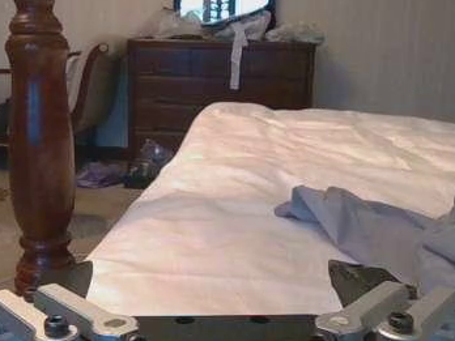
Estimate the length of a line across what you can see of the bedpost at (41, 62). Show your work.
Actual size ≈ 7.3 cm
Edges: (10, 64), (64, 62)
Apparent size = √((64 − 10)² + (64 − 62)²) = 54 px
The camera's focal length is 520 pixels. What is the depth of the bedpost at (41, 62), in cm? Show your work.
Depth = focal length × actual size ÷ apparent size = 520 × 7.3 ÷ 54 = 70.3 cm
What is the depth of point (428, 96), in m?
3.574
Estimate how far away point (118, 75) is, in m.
3.572
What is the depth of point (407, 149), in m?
1.144
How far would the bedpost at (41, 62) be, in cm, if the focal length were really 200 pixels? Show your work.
Depth = focal length × actual size ÷ apparent size = 200 × 7.3 ÷ 54 = 27.0 cm
